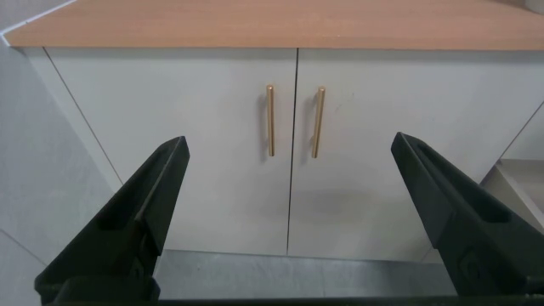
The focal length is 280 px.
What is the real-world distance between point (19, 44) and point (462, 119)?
2.420 ft

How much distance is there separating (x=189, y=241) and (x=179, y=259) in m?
0.177

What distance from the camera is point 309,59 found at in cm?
41.5

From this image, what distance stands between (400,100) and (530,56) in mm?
185

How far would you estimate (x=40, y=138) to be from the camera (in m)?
0.472

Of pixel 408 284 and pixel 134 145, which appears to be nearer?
pixel 134 145

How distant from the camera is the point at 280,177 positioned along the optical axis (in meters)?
0.608

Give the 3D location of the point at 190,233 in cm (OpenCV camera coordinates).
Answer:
(-23.4, 22.2, 79.0)

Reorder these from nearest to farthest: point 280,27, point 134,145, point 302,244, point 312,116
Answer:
point 280,27 < point 312,116 < point 134,145 < point 302,244

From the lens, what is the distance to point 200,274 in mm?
912

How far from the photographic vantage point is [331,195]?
2.118ft

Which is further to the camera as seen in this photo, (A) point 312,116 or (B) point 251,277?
(B) point 251,277

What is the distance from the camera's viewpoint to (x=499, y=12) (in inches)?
19.79

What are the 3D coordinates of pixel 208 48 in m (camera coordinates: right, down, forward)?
(-0.095, -0.162, 0.411)

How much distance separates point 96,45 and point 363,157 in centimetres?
50.2

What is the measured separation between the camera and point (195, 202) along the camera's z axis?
686 mm

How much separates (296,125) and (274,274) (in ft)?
1.993

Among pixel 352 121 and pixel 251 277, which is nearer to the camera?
pixel 352 121

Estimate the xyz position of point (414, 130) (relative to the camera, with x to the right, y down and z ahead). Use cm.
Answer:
(26.3, -4.8, 50.2)

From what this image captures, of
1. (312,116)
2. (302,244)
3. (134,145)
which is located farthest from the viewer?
(302,244)

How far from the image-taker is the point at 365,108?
0.474 meters

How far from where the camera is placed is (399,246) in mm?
799

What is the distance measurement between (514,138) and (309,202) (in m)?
0.426
